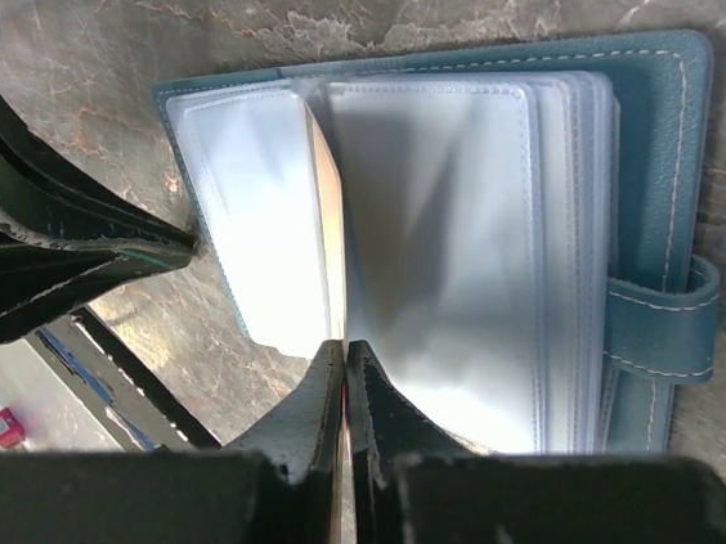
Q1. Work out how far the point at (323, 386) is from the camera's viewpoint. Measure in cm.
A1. The distance between the lens and the point at (323, 386) is 10.7 cm.

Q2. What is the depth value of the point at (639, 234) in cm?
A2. The estimated depth of the point at (639, 234) from the camera is 11.2 cm.

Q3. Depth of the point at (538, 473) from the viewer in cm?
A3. The point at (538, 473) lies at roughly 3.3 cm from the camera.

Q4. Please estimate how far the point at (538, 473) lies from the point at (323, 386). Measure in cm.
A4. Between the point at (538, 473) and the point at (323, 386), the distance is 7.7 cm.

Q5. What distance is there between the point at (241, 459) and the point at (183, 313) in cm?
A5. From the point at (241, 459) to the point at (183, 313) it is 24.5 cm.

